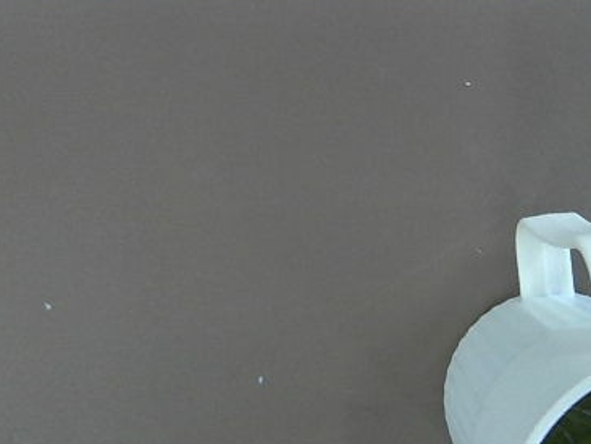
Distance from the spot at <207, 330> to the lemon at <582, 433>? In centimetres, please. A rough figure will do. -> 13 centimetres
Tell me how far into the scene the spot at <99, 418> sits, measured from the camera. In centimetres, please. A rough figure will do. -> 27 centimetres
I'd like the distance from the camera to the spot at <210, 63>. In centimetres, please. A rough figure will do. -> 26 centimetres
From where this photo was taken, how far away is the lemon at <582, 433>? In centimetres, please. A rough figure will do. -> 25 centimetres
